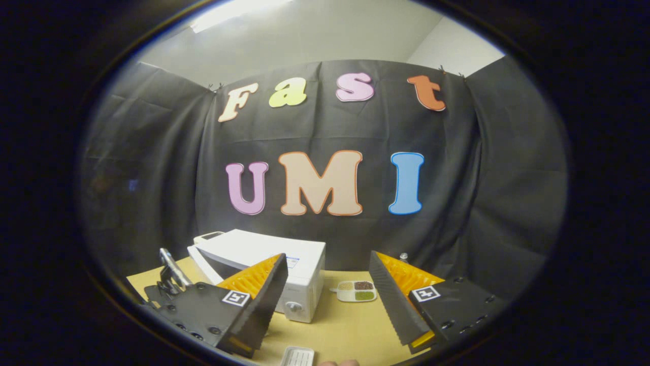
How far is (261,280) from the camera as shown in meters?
0.093

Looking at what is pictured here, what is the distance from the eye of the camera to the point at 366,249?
0.676 metres

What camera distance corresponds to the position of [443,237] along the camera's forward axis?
0.613 m

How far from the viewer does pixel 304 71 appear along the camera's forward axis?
2.309 ft

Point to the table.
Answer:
[350, 325]

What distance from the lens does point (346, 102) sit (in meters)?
0.669

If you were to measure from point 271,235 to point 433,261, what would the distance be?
0.873m

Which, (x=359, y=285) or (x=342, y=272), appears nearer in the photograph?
(x=359, y=285)

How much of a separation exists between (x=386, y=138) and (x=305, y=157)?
369 mm

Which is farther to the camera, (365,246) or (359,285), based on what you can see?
(365,246)

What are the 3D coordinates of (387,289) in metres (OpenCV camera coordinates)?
(0.045, 0.086, 0.089)

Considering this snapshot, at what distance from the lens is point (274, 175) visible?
733 mm

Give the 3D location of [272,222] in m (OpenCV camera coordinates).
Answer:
(-0.259, 0.205, 0.744)

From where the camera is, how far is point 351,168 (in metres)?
0.671

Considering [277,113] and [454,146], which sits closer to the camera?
[454,146]

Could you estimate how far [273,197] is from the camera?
0.737 meters

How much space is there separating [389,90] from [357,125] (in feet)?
0.965

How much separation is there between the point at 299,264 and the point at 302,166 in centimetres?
46.0
